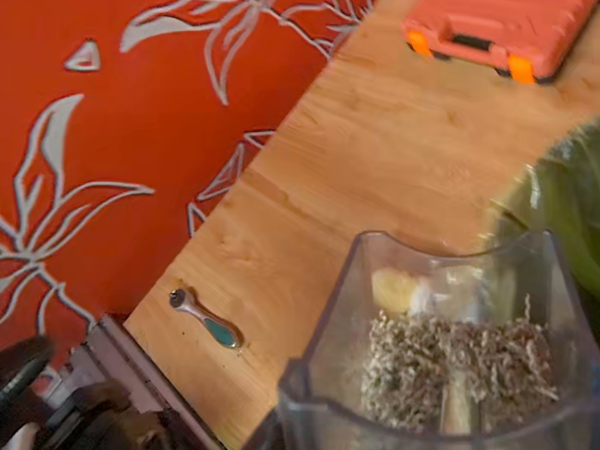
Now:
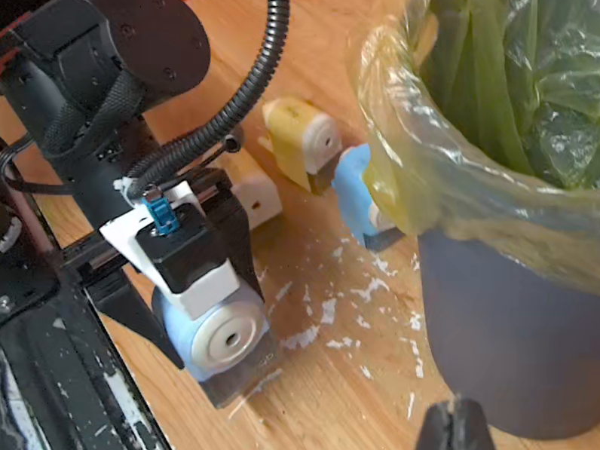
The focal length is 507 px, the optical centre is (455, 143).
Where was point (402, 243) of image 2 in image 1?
hidden
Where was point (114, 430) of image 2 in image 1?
out of view
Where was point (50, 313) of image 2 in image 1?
out of view
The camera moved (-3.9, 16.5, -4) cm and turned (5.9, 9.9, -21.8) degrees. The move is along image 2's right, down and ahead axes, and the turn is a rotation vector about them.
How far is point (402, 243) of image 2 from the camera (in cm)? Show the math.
Match in image 1: hidden, so can't triangulate
Estimated depth ≈ 51.3 cm
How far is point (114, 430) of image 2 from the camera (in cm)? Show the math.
Match in image 1: out of view, so can't triangulate
Estimated depth ≈ 38.9 cm
